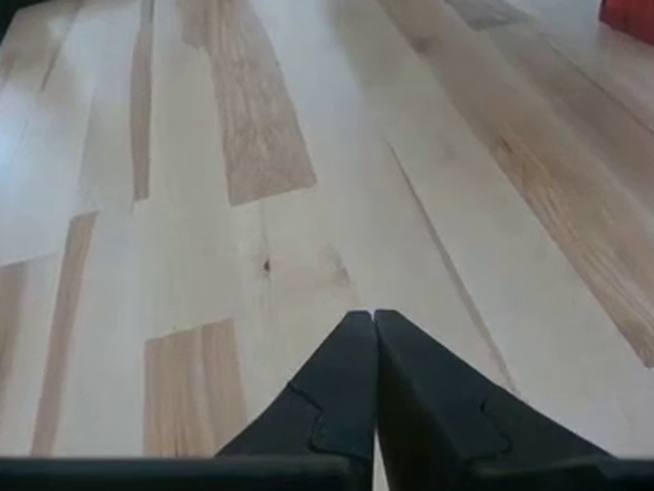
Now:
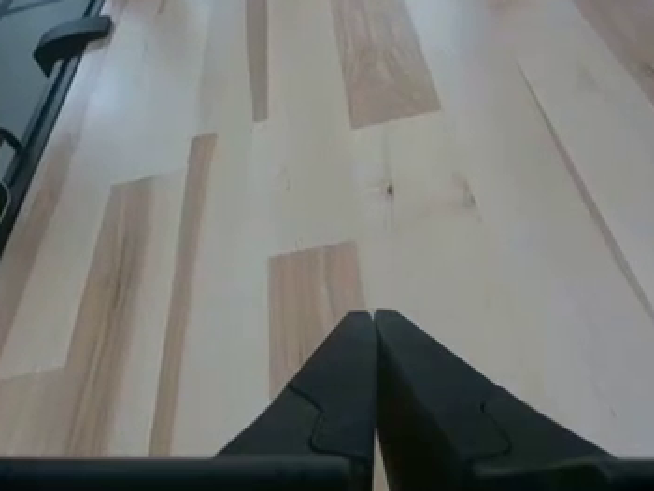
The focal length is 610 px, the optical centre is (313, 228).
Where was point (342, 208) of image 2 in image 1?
[220, 286]
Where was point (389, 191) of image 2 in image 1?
[266, 267]
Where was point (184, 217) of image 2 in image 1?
[58, 302]
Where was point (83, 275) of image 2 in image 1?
out of view
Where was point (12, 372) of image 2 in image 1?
out of view
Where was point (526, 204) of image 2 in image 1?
[394, 275]
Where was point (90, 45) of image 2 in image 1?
out of view
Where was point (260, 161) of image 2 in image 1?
[140, 240]
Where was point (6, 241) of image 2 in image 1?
out of view
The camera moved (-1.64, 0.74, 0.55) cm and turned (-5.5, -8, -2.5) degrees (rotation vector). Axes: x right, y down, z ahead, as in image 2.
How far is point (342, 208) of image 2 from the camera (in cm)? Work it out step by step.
Same point in image 1: (220, 286)
Lens distortion: small
With the camera's turn undone = (220, 286) rotated by (5.5, 8, 2.5) degrees = (305, 225)
Shift in x = 305 − 342 = -37 px
Pixels from centre = 305 − 313 = -8 px
Depth = (focal length × move right − pixels from centre × move ahead) / shift = (610 × (-1.64) − (-8) × 0.55) / (-37) = (-1000.4 − (-4.4)) / (-37) = -996 / (-37) = 26.9 cm
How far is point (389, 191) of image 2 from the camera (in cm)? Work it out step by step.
Same point in image 1: (266, 267)
Lens distortion: small
With the camera's turn undone = (266, 267) rotated by (5.5, 8, 2.5) degrees = (351, 208)
Shift in x = 351 − 389 = -38 px
Pixels from centre = 351 − 313 = 38 px
Depth = (focal length × move right − pixels from centre × move ahead) / shift = (610 × (-1.64) − 38 × 0.55) / (-38) = (-1000.4 − 20.9) / (-38) = -1021.3 / (-38) = 26.9 cm
